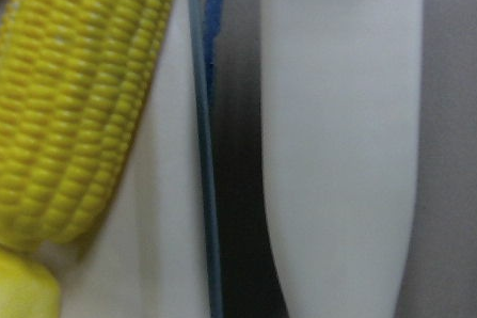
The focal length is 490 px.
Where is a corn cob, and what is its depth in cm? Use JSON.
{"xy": [54, 112], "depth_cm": 15.5}
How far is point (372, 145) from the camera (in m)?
0.12
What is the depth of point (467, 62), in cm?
25.9
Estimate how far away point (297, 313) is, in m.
0.12
